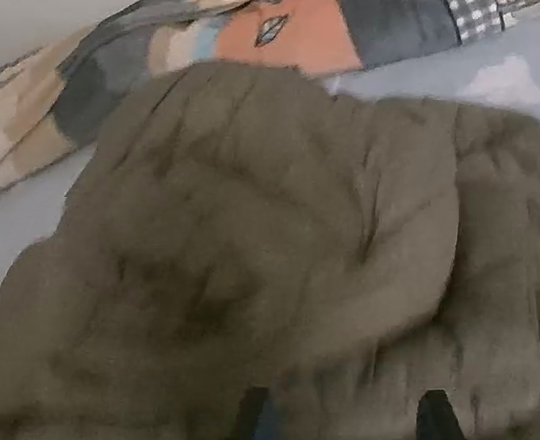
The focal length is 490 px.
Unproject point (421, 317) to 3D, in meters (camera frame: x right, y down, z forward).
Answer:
(0.066, 0.042, 0.203)

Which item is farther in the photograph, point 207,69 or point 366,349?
point 207,69

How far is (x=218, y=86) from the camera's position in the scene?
316mm

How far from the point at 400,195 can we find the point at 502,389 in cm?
10.6

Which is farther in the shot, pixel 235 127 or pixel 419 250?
pixel 235 127

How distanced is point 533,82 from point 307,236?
355 millimetres

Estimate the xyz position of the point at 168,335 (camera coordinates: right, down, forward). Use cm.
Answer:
(-5.1, 5.6, 23.3)

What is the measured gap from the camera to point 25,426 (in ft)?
0.896

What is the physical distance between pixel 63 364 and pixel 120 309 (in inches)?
2.27

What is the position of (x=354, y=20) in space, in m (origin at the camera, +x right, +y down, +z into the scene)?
(0.091, -0.235, 0.531)

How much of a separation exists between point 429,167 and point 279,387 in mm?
133

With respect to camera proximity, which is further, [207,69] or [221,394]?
[207,69]

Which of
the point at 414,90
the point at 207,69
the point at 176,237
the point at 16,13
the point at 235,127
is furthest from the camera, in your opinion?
the point at 16,13

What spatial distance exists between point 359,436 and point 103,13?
3.737 feet

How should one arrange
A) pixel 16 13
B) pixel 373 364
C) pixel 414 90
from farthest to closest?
1. pixel 16 13
2. pixel 414 90
3. pixel 373 364

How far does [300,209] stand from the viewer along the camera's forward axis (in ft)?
0.784

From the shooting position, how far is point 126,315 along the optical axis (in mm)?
257

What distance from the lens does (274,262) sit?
0.223 meters

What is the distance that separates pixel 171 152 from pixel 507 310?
0.202 m

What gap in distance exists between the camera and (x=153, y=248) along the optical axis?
25.3 centimetres

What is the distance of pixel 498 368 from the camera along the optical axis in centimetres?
18.9

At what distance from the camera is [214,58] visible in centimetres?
59.1

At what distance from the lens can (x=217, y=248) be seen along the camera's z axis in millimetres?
233
